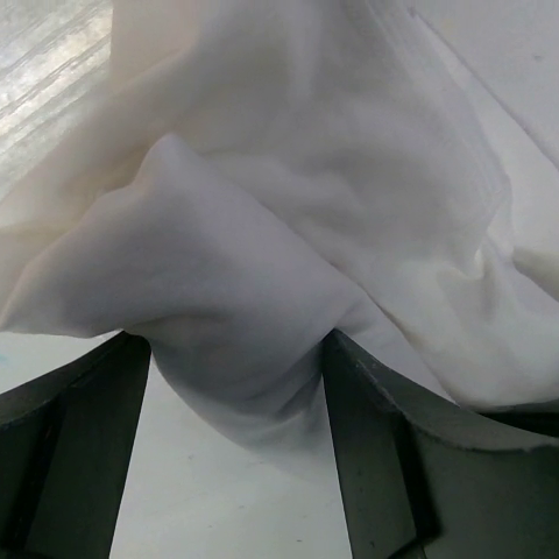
How far does the TCP still need to travel forward to reach the level of the fabric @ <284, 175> in centimeters?
=> 3.3 cm.
gripper axis vs the fabric: inside 3 cm?
=> No.
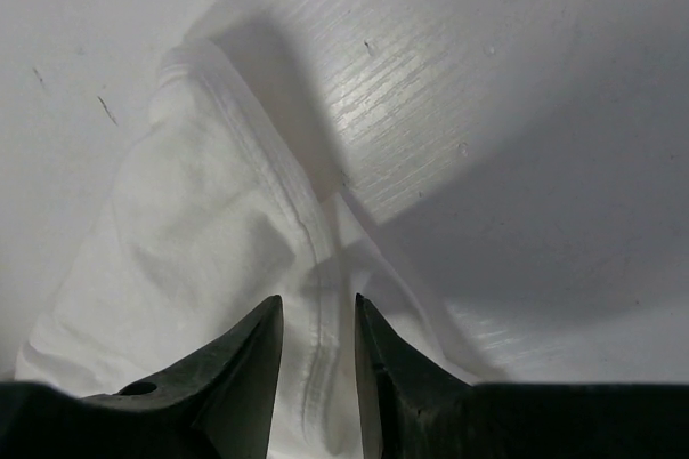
How far does the TCP still need to travel forward to reach the level of the white cloth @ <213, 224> in centimeters?
=> 2.3 cm.
gripper axis vs the white cloth: inside 2 cm?
=> No.
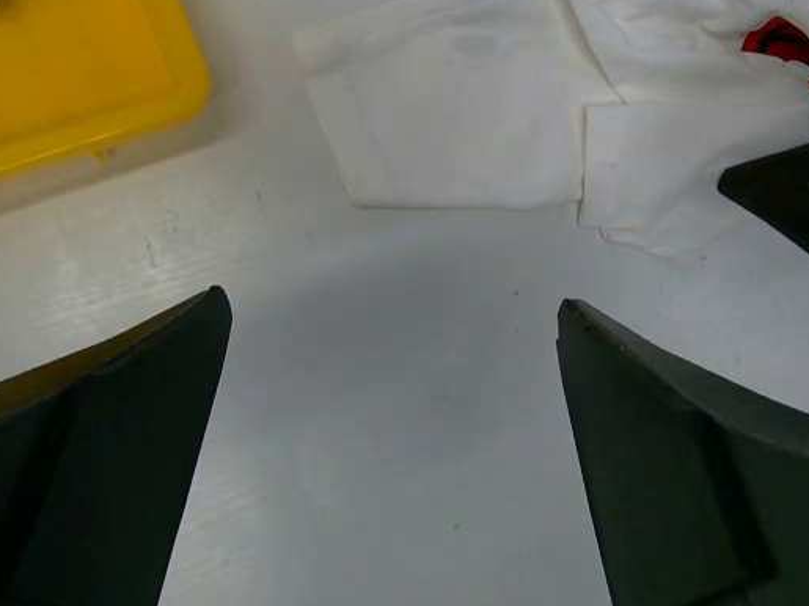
How far does the TCP still need to travel forward to reach the level of the white cloth @ <580, 0> in centimeters?
=> 28.4 cm.
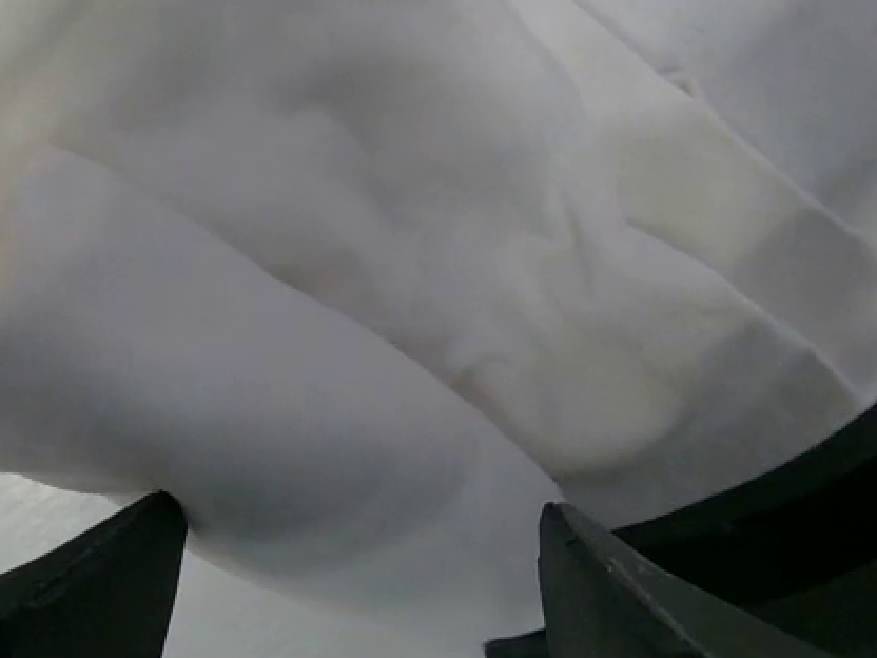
How far does the TCP still need to travel forward to reach the level of the fabric @ <289, 218> in centimeters?
=> 6.4 cm.
